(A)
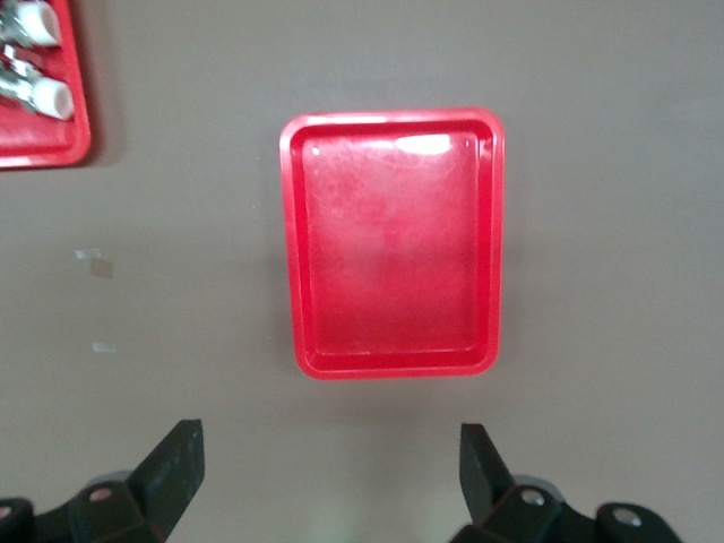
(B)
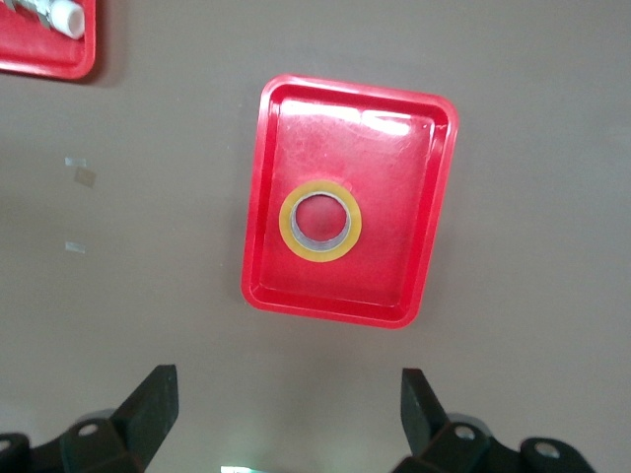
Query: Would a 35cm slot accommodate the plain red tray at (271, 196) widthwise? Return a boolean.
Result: True
